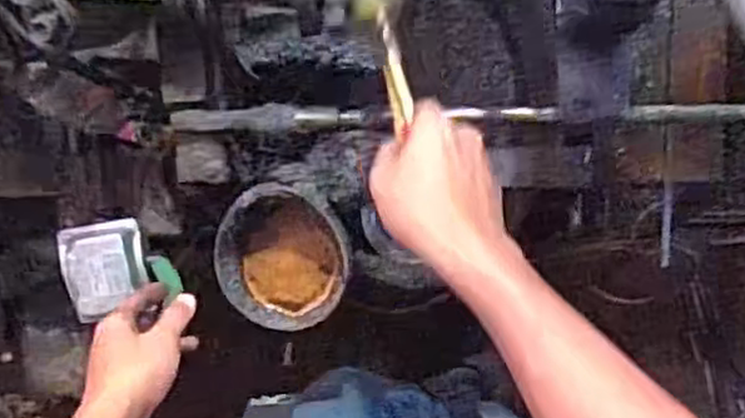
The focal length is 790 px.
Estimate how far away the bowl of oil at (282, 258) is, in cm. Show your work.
Endpoints: (280, 182), (280, 333)
Real size ~ 13.8 cm
Size in the image = 333 - 182 = 151 px
Depth = focal length * real size / size in the image = 790 * 13.8 / 151 = 72.2 cm
